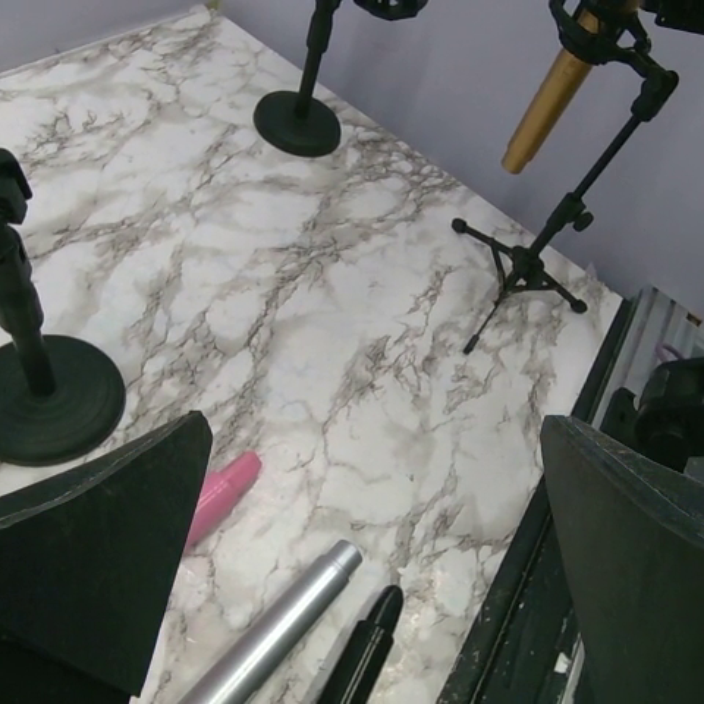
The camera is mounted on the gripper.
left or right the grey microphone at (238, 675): Left.
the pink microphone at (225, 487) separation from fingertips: 31.7 cm.
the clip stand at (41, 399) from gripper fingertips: 38.2 cm.
